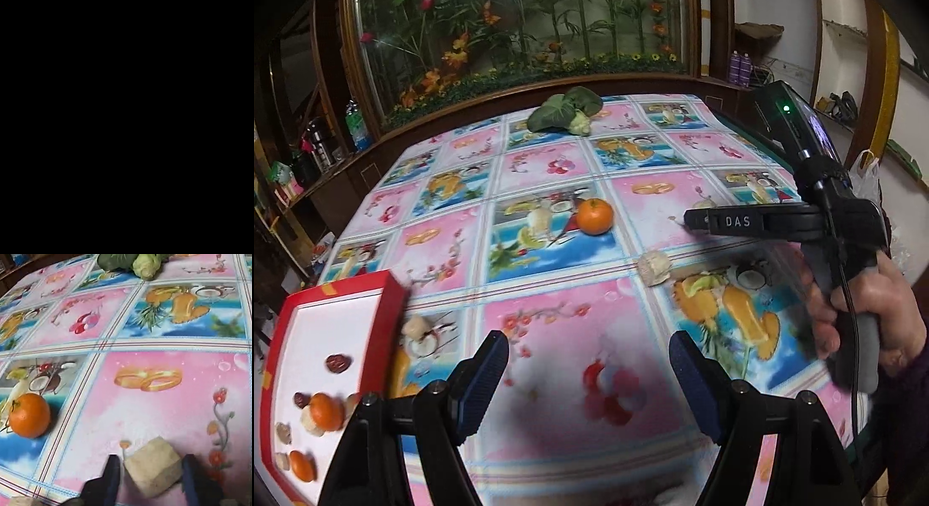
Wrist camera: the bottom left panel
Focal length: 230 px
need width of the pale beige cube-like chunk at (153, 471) 2.7 cm
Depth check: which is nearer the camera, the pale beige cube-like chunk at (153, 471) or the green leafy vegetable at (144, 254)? the pale beige cube-like chunk
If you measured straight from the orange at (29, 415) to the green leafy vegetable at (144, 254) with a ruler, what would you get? 27.5 cm
